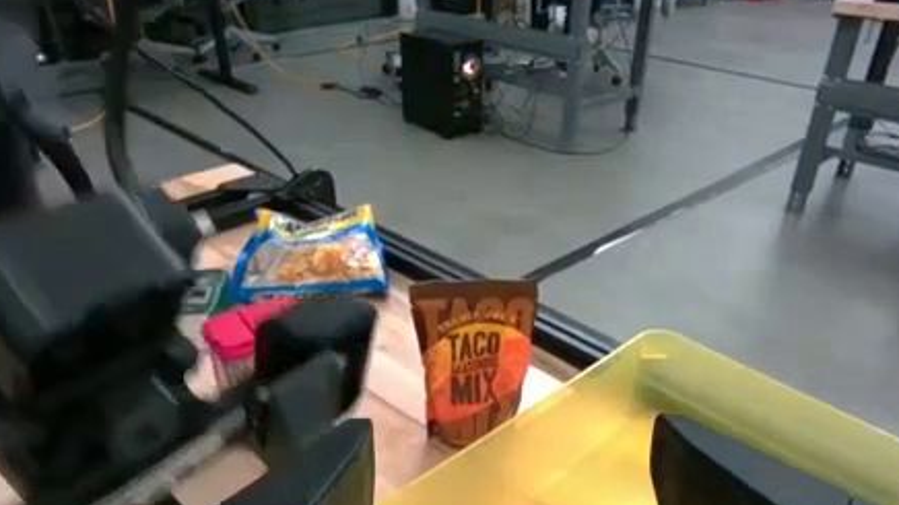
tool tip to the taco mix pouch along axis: 296 millimetres
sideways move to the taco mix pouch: left: 6 millimetres
